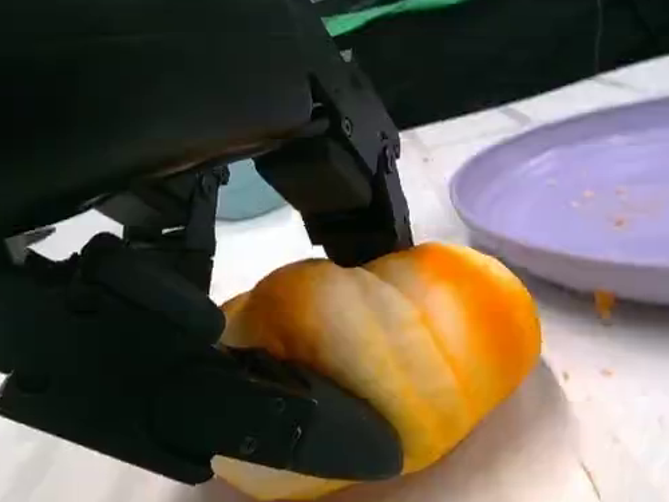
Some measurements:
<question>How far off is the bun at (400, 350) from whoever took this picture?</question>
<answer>0.116 m</answer>
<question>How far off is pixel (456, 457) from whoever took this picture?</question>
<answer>0.143 m</answer>
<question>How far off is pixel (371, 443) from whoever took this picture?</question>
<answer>0.105 m</answer>
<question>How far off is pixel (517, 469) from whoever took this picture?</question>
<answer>0.135 m</answer>
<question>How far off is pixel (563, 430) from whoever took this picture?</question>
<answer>0.143 m</answer>
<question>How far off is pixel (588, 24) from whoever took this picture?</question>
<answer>0.725 m</answer>
